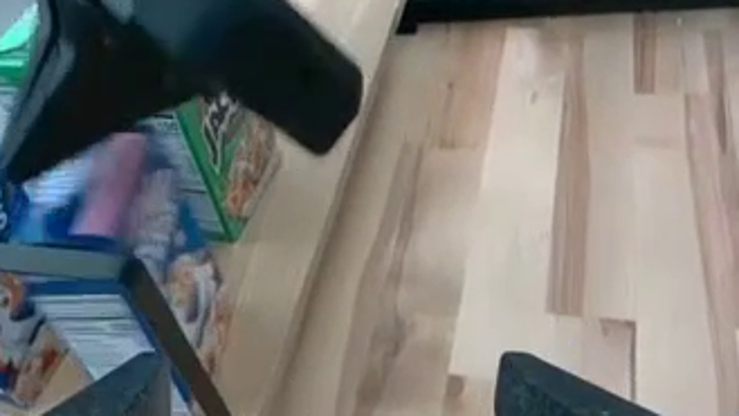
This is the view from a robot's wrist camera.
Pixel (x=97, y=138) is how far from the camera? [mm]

244 millimeters

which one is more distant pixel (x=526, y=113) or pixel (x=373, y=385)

pixel (x=526, y=113)

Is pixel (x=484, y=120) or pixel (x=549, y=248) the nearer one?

pixel (x=549, y=248)

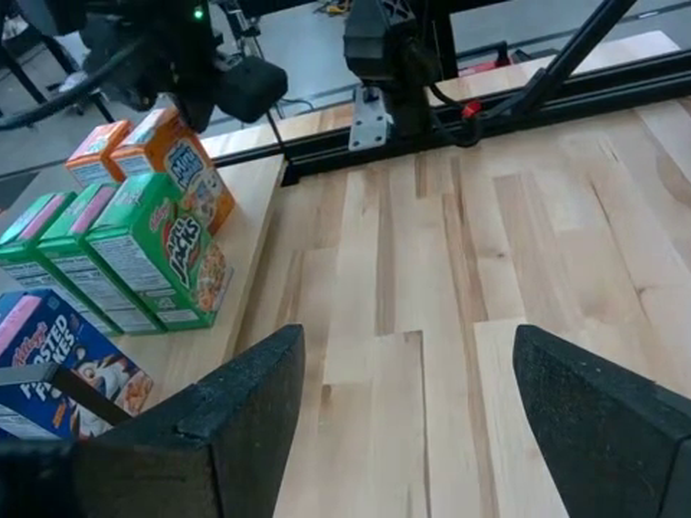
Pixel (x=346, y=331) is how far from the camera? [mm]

430 millimeters

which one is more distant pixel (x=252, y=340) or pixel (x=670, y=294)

pixel (x=252, y=340)

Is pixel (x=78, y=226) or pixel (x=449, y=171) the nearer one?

pixel (x=78, y=226)

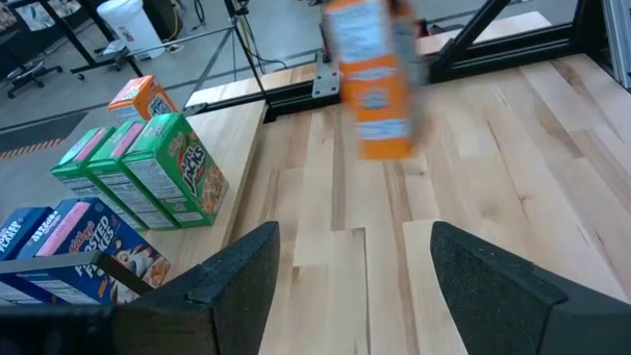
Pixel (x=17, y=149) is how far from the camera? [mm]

3008 millimeters

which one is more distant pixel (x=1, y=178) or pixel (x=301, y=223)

pixel (x=1, y=178)

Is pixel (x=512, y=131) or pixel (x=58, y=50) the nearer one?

pixel (x=512, y=131)

